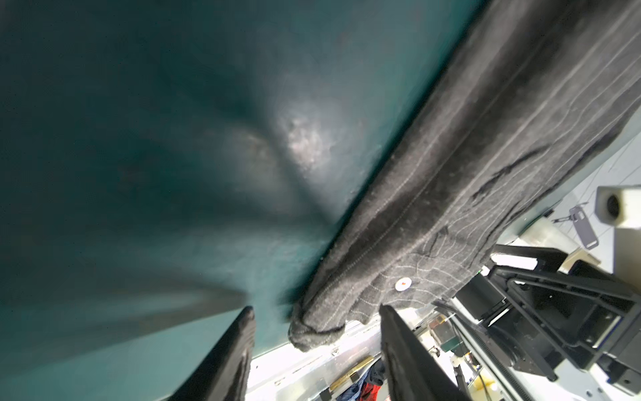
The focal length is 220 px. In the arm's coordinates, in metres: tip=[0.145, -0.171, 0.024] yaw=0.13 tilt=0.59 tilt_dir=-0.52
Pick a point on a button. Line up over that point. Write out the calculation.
Button: pixel (404, 283)
Where the gripper would land: (305, 302)
Error right in the picture ≈ 0.068 m
Error up in the picture ≈ -0.041 m (measured parallel to the ground, though from here the point appears above the landing spot)
Picture right, in the arm's axes = (cos(yaw), sin(yaw)) = (cos(0.13), sin(0.13)) = (0.992, 0.130)
Picture up, in the arm's axes = (-sin(yaw), cos(yaw)) = (-0.130, 0.992)
Move = error right · picture right + error up · picture up = 0.068 · (0.992, 0.130) + (-0.041) · (-0.130, 0.992) = (0.073, -0.032) m
Goal = tip + move = (0.145, -0.171) + (0.073, -0.032) = (0.218, -0.203) m
Length of the move = √(0.073² + (-0.032)²) = 0.080 m
Lined up before the move (within 0.02 m)? 0.080 ≥ 0.02, so no
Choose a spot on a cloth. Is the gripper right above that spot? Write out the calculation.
Cloth: pixel (535, 96)
Where the gripper would land: (305, 302)
Error right in the picture ≈ 0.066 m
Error up in the picture ≈ 0.077 m
Picture right, in the arm's axes = (cos(yaw), sin(yaw)) = (cos(0.13), sin(0.13)) = (0.992, 0.130)
Picture up, in the arm's axes = (-sin(yaw), cos(yaw)) = (-0.130, 0.992)
Move = error right · picture right + error up · picture up = 0.066 · (0.992, 0.130) + 0.077 · (-0.130, 0.992) = (0.055, 0.085) m
Goal = tip + move = (0.145, -0.171) + (0.055, 0.085) = (0.200, -0.086) m
Length of the move = √(0.055² + 0.085²) = 0.101 m
Lined up (within 0.02 m)? 0.101 ≥ 0.02, so no
